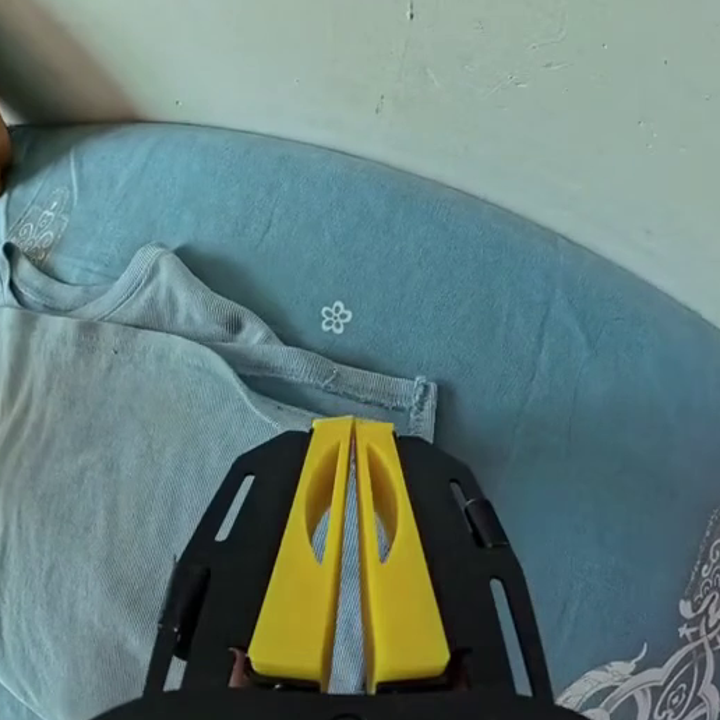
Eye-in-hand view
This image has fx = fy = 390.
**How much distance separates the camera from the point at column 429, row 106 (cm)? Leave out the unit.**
36.8

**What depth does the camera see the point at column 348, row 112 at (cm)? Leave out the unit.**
42.6

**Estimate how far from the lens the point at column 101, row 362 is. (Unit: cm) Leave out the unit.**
39.4

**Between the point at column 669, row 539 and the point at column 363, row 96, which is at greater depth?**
point at column 363, row 96

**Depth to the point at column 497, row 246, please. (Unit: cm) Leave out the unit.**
41.1

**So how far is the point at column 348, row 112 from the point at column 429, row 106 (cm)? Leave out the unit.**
10.7

